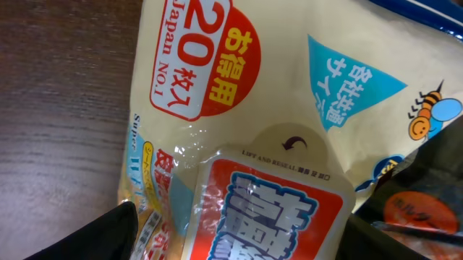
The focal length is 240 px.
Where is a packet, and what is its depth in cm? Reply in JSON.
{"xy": [294, 91], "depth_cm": 6.9}
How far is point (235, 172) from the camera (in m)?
0.073
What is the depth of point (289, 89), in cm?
6.8
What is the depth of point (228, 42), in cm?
6.8
